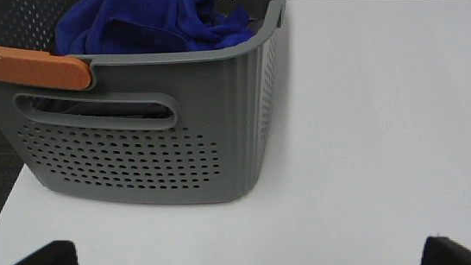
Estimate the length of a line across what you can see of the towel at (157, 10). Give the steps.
Physical span ≈ 22.0 cm
Edge pixels: (66, 12), (244, 10)
Span in pixels = √((244 - 66)² + (12 - 10)²) = 178 px
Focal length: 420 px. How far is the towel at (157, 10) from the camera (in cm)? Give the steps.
Distance = focal length × physical span / span in pixels = 420 × 22.0 / 178 = 51.9 cm
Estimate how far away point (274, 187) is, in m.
0.442
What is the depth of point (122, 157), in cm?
36.4
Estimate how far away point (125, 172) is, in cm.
38.5
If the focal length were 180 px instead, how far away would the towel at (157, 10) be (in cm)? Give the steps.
Distance = focal length × physical span / span in pixels = 180 × 22.0 / 178 = 22.2 cm
